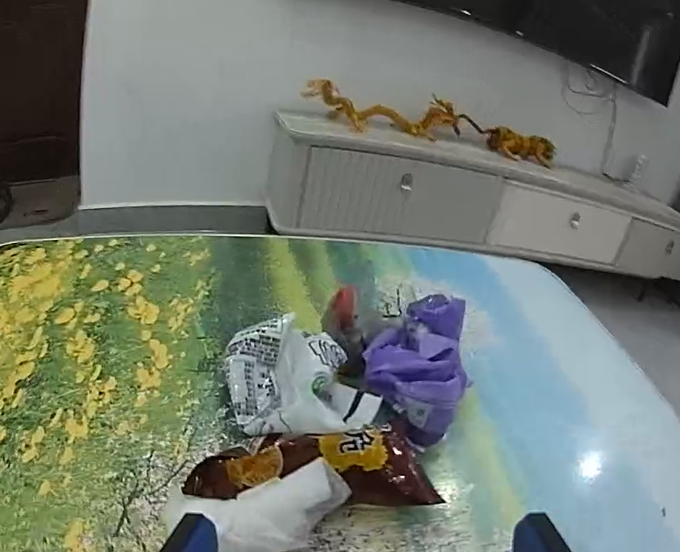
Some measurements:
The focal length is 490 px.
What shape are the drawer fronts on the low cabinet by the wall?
The drawer fronts are rectangular.
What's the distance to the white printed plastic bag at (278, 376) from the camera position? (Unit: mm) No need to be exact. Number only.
242
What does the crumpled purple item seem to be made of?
Thin plastic
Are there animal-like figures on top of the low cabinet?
Yes, there are.
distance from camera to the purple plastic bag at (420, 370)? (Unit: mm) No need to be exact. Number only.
227
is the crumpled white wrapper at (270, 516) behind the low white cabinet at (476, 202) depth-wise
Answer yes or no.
no
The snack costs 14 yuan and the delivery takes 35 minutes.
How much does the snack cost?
14 yuan
